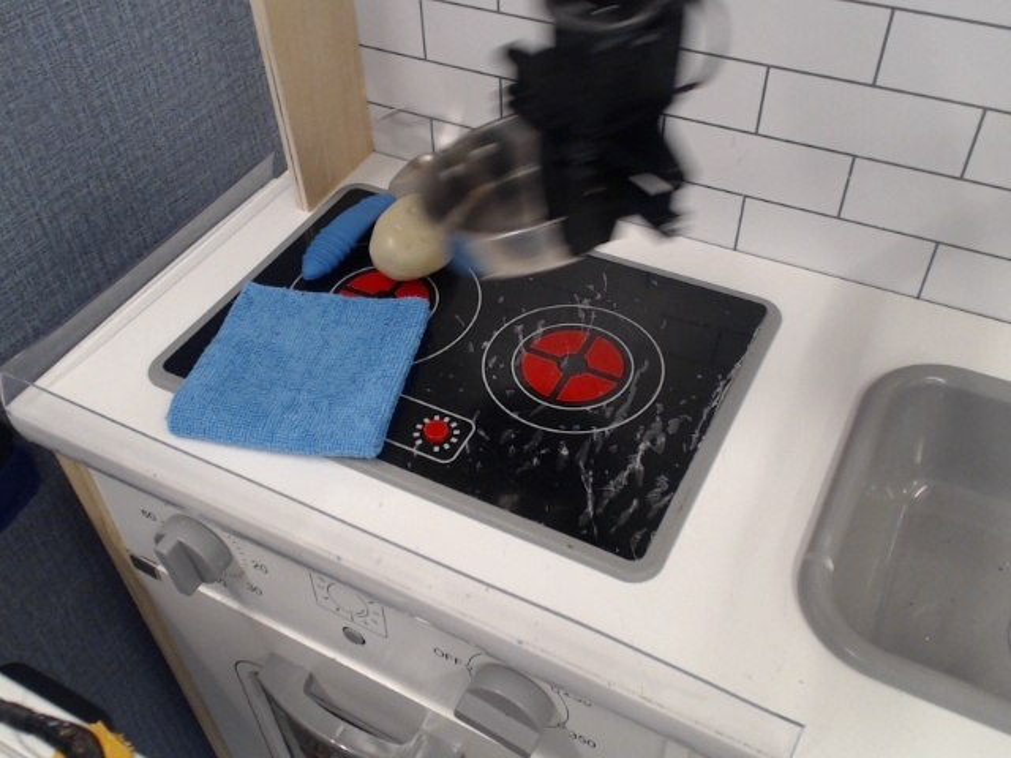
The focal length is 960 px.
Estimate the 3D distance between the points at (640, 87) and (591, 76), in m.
0.026
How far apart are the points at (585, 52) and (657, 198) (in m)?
0.057
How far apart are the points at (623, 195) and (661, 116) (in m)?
0.033
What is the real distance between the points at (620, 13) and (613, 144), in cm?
4.8
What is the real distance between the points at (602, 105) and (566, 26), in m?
0.035
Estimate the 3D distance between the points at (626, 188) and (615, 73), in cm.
4.4
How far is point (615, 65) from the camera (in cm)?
33.8
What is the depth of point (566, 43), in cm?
33.9
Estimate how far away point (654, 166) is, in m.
0.344
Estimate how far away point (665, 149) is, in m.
0.351
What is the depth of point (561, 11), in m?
0.325
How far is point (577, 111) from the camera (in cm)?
35.2
